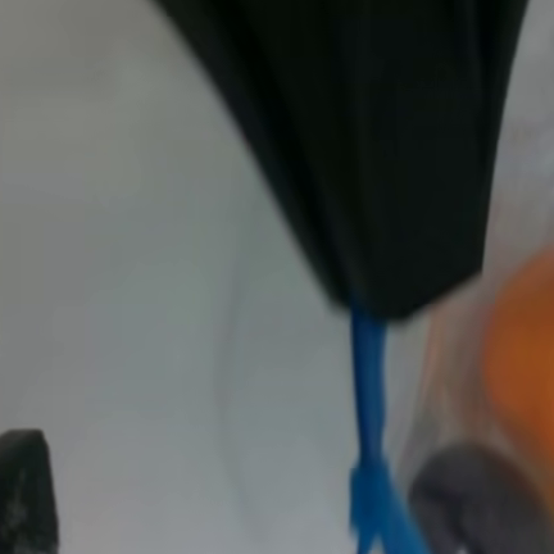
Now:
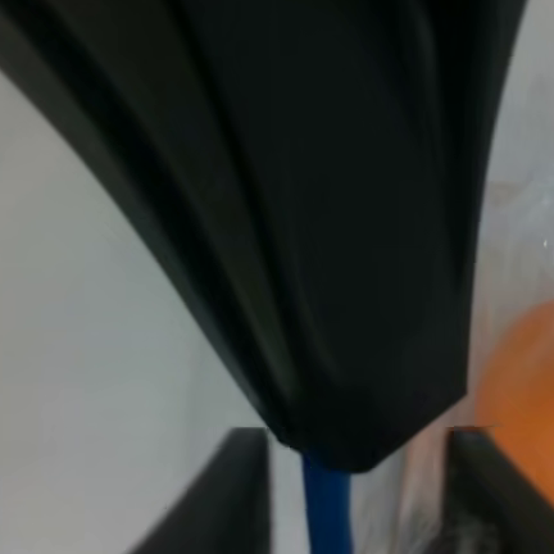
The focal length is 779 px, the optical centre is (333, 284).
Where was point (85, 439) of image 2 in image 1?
[132, 341]
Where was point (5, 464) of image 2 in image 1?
[62, 360]
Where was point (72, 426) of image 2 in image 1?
[121, 329]
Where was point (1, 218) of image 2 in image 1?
[62, 140]
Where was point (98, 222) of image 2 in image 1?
[146, 147]
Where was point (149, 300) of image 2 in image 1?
[190, 221]
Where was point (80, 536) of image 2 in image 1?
[126, 427]
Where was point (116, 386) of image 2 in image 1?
[160, 296]
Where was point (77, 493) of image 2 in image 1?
[124, 388]
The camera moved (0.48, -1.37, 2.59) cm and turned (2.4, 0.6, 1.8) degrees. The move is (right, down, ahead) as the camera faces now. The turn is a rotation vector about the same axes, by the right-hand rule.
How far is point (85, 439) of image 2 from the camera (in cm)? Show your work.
Match in image 1: (132, 341)
Lens distortion: small
Without the rotation = (132, 341) rotated by (-2.4, -0.6, -1.8) degrees = (125, 381)
Disparity in y = 381 - 439 = -58 px
Pixels from centre = 381 - 284 = 97 px
Depth = (focal length × move down - pixels from centre × move ahead) / disparity = (779 × (-1.37) - 97 × 2.59) / (-58) = (-1067.23 - 251.23) / (-58) = -1318.46 / (-58) = 22.7 cm
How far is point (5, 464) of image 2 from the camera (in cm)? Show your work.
Match in image 1: (62, 360)
Lens distortion: small
Without the rotation = (62, 360) rotated by (-2.4, -0.6, -1.8) degrees = (54, 402)
Disparity in y = 402 - 464 = -62 px
Pixels from centre = 402 - 284 = 118 px
Depth = (focal length × move down - pixels from centre × move ahead) / disparity = (779 × (-1.37) - 118 × 2.59) / (-62) = (-1067.23 - 305.62) / (-62) = -1372.85 / (-62) = 22.1 cm
